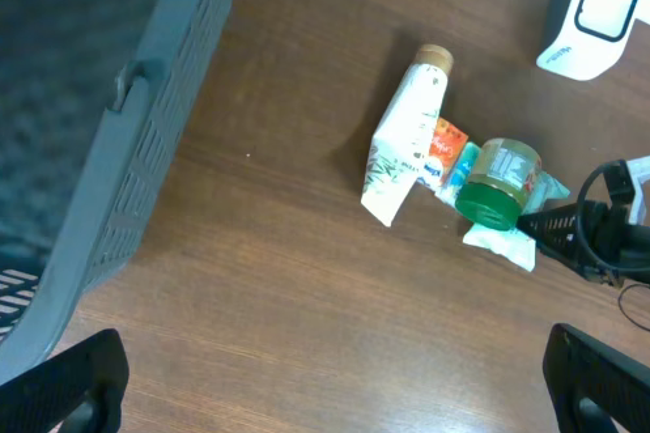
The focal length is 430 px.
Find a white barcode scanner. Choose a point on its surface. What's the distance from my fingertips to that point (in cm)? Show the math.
Where the fingertips would meet: at (334, 351), depth ≈ 9.5 cm
White barcode scanner: at (591, 11), depth ≈ 50.9 cm
Ahead = object depth − fingertip depth = 50.9 − 9.5 = 41.4 cm
Right of the fingertips ≈ 30.7 cm
Down from the fingertips ≈ -26.3 cm
Total distance = √(ahead² + right² + down²) = √(41.4² + 30.7² + (-26.3)²) = 57.9 cm
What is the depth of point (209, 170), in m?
0.459
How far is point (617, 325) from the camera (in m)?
0.542
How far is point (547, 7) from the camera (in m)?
0.583
